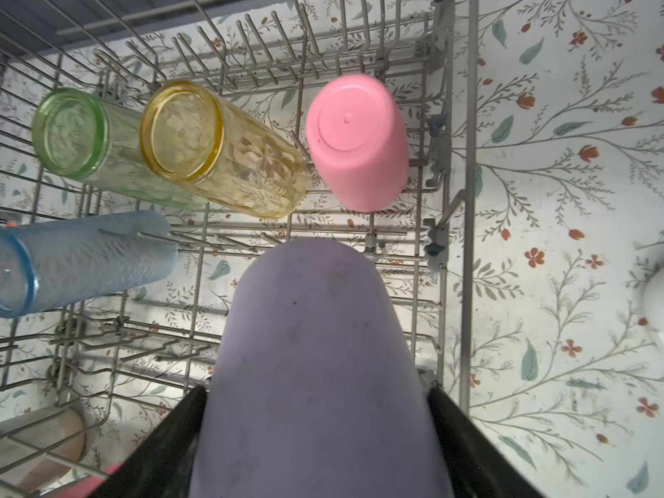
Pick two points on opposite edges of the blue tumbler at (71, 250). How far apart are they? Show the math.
Actual size: about 6.7 cm
Edge pixels: (65, 220), (82, 299)
Size in pixels = sqrt((82 - 65)^2 + (299 - 220)^2) = 81 px
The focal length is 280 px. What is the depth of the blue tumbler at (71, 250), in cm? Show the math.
Distance = focal length * actual size / size in pixels = 280 * 6.7 / 81 = 23.2 cm
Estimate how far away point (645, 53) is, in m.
0.263
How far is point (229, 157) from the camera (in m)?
0.182
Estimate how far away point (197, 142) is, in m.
0.174
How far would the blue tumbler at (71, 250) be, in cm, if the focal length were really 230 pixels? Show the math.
Distance = focal length * actual size / size in pixels = 230 * 6.7 / 81 = 19.0 cm
